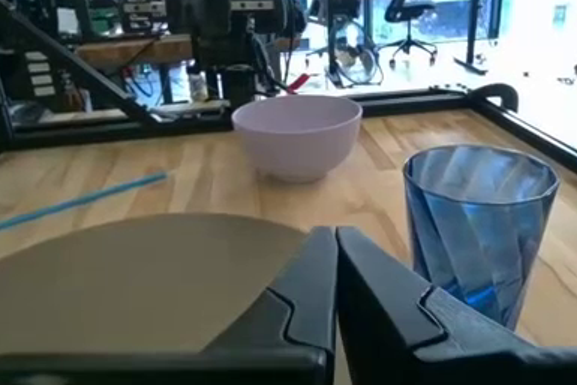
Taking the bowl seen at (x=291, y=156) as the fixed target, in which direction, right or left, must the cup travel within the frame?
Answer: left
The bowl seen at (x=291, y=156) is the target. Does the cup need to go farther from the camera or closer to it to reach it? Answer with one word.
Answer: farther
